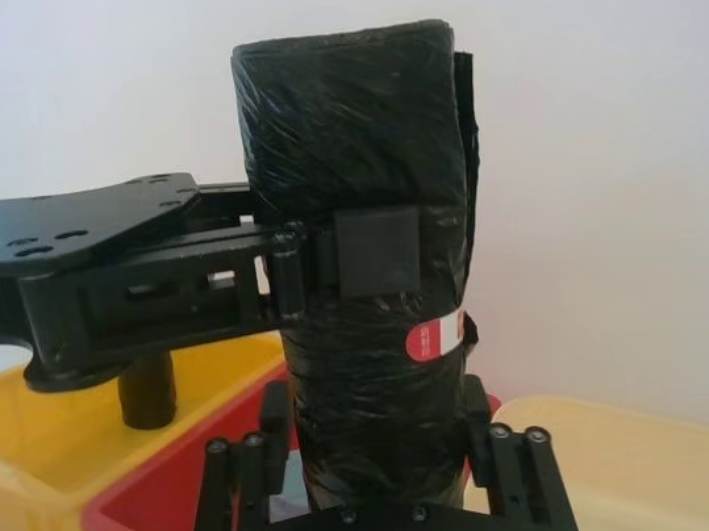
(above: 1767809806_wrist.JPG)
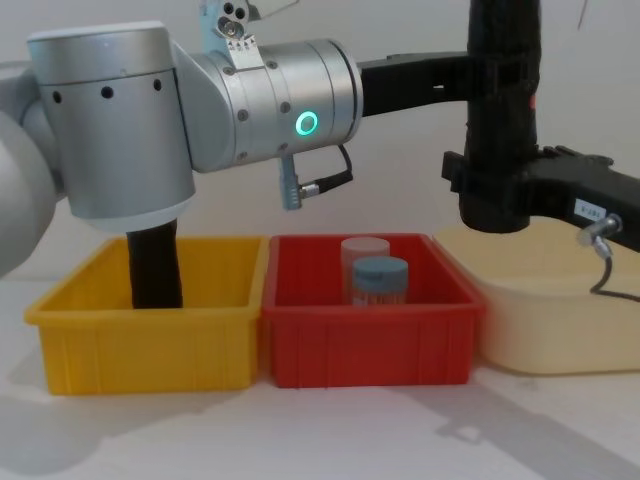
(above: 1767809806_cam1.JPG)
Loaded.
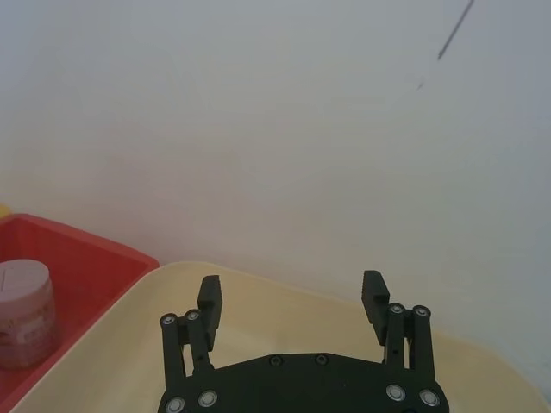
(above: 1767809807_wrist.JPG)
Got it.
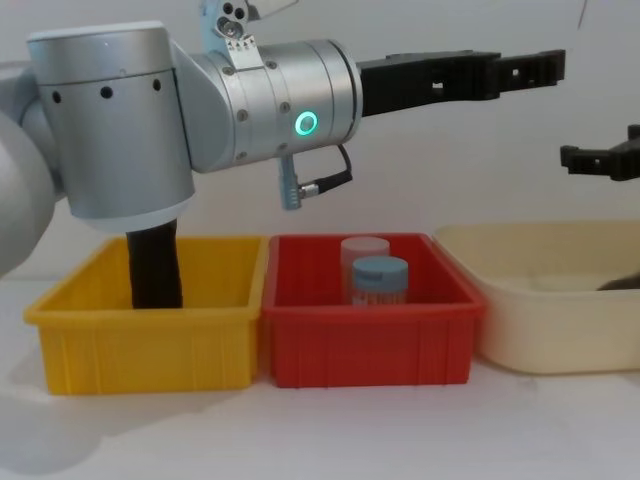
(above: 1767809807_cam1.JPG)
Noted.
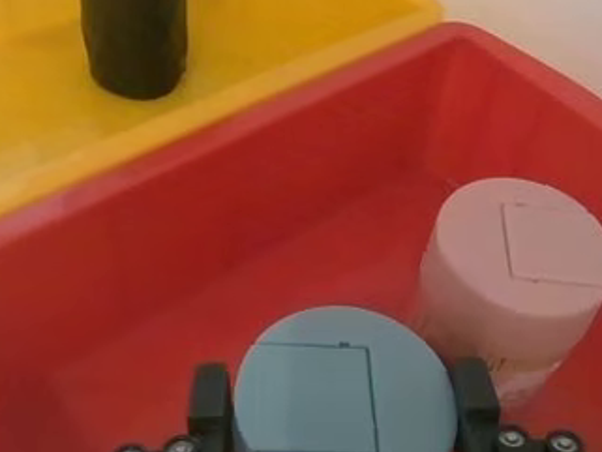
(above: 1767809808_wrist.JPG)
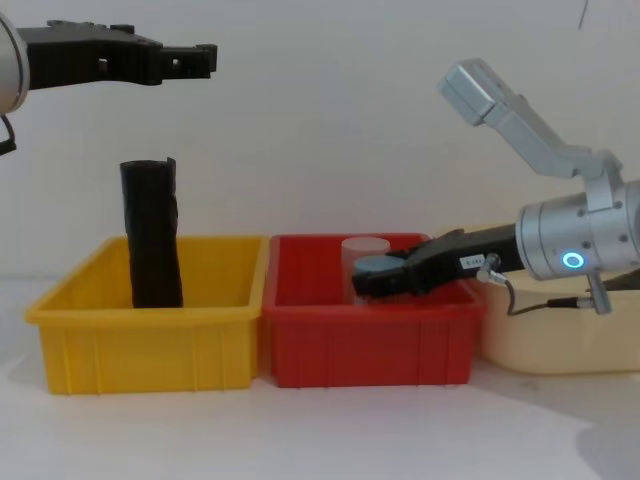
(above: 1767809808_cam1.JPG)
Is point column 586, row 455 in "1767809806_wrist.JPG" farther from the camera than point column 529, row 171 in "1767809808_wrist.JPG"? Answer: yes
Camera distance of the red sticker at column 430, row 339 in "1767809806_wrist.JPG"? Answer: ~12.2 cm
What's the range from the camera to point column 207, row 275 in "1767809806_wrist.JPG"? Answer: ~11.0 cm
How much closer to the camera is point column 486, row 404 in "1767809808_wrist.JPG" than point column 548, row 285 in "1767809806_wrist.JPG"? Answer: 25.4 cm
